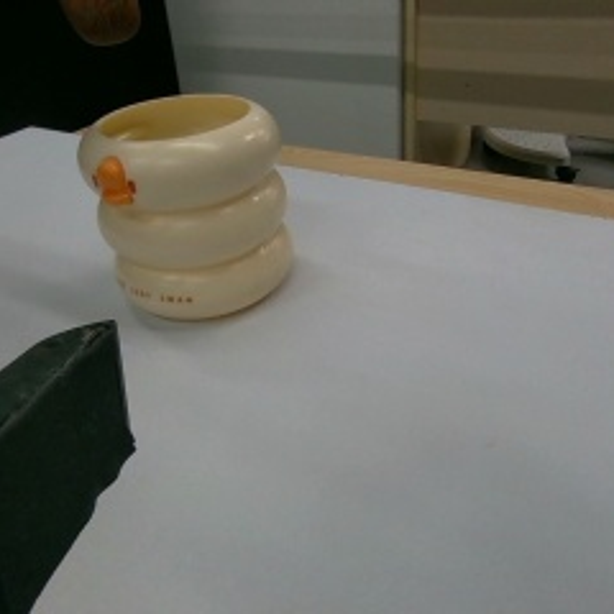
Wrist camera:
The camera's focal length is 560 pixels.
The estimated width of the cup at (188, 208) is 9.5 centimetres.
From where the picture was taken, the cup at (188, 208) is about 26.4 centimetres away.
